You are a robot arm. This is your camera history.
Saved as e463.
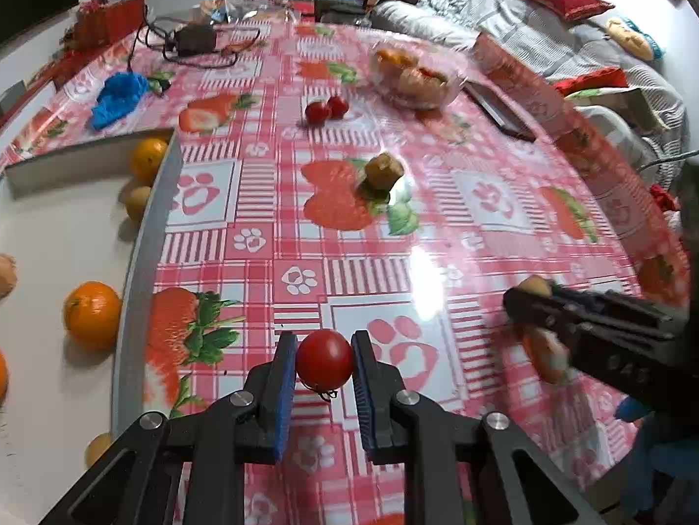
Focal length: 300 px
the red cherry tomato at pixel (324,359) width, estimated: 22 mm
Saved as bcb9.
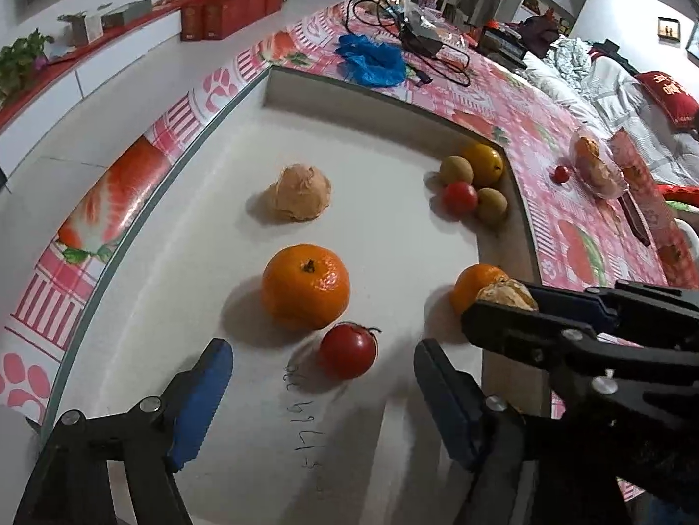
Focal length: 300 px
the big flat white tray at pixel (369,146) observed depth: 215 mm
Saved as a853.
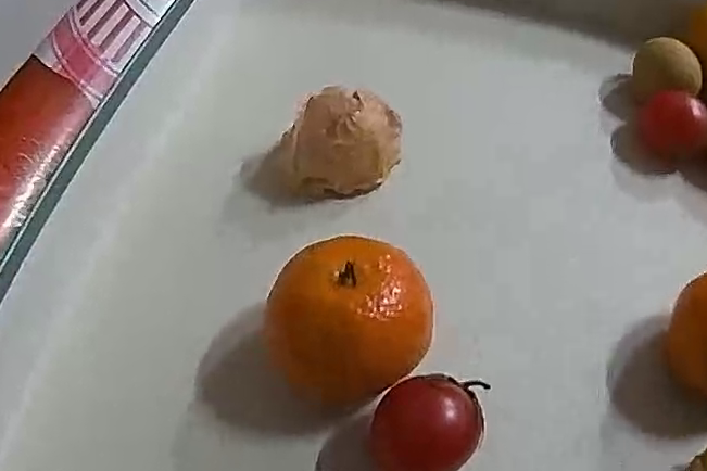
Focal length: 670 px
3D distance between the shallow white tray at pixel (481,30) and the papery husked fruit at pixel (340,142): 97 mm
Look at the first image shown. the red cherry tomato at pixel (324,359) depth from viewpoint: 102 mm
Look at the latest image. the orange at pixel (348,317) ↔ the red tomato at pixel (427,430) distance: 29 mm
